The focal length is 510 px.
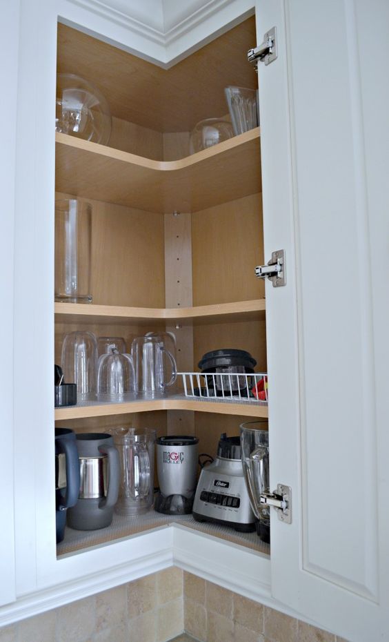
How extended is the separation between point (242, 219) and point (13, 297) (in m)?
0.80

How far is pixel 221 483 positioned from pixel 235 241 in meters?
0.73

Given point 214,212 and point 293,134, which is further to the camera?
point 214,212

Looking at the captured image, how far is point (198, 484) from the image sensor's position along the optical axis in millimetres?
1342

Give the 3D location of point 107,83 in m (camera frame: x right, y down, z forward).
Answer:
(-0.25, -0.68, 1.46)

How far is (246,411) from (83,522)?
499mm

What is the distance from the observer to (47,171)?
108cm

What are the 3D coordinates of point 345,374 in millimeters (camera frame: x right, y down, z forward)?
(248, 88, 834)

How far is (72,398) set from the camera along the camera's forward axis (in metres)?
1.17

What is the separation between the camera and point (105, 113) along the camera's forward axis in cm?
137

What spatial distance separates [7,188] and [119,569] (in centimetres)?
87

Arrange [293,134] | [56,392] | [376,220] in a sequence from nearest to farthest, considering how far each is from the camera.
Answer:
[376,220]
[293,134]
[56,392]

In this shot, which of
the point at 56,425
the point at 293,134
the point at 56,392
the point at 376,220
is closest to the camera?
the point at 376,220

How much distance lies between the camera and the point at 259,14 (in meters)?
1.07

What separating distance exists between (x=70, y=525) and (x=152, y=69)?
4.01ft

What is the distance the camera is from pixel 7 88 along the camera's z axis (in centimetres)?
102

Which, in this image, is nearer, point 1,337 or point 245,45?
point 1,337

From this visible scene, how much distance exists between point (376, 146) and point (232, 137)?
656mm

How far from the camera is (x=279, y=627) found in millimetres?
1303

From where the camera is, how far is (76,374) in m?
1.39

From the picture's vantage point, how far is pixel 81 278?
1340 mm

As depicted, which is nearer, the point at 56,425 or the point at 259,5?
the point at 259,5

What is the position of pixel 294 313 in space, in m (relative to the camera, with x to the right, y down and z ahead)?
(0.19, -0.01, 0.94)
